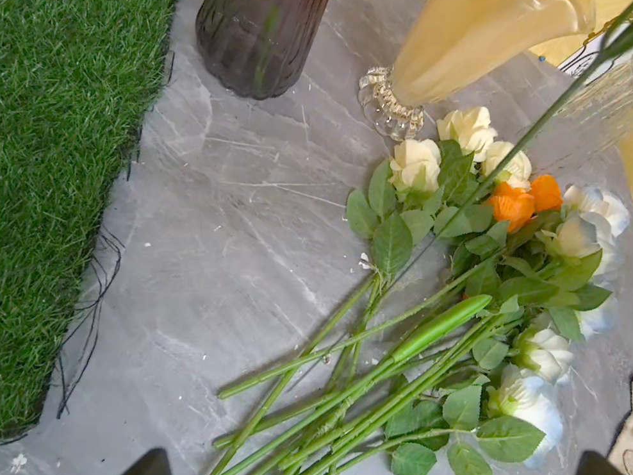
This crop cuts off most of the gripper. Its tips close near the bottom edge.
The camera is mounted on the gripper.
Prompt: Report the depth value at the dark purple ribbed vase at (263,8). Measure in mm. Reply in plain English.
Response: From where the picture was taken, the dark purple ribbed vase at (263,8) is about 342 mm away.

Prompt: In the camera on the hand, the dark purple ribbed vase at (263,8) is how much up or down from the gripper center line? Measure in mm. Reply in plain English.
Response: Viewed through the wrist-mounted camera, the dark purple ribbed vase at (263,8) is displaced vertically from the gripper's boresight by 82 mm up.

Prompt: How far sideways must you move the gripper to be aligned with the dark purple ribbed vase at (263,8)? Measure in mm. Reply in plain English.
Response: Taken left-right from the claw, the dark purple ribbed vase at (263,8) is located 82 mm left.

